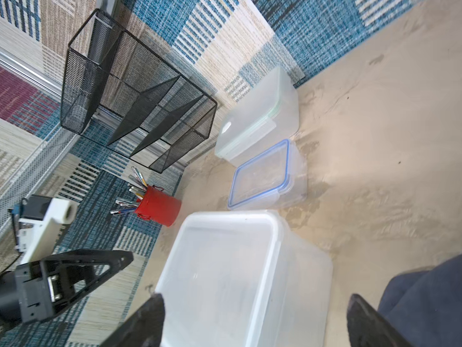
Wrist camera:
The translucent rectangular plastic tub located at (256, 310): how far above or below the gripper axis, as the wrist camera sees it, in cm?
down: 6.2 cm

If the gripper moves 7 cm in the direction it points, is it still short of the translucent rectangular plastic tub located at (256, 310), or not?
nope

